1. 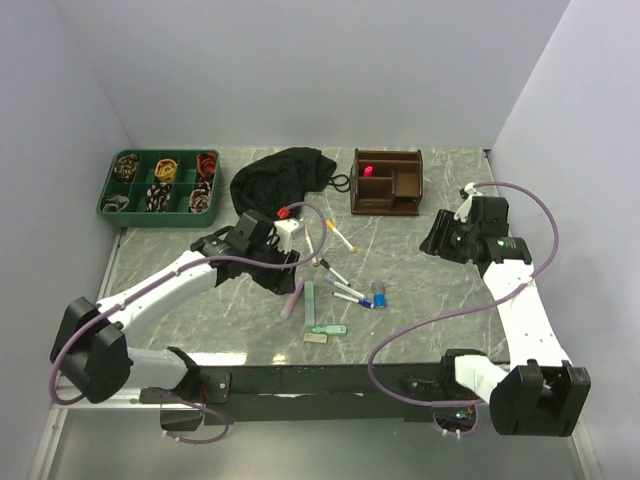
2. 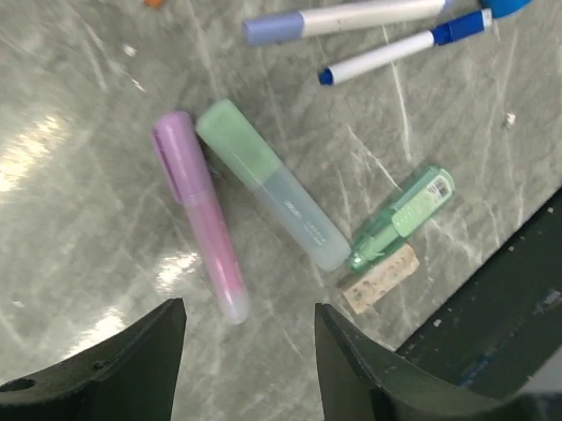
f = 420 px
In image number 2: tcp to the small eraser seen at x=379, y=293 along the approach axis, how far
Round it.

8 centimeters.

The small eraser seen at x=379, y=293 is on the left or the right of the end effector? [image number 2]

Right.

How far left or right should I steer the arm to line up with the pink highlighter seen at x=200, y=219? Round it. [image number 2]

Left 3 centimeters.

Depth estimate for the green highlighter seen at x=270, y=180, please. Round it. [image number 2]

23 centimeters.

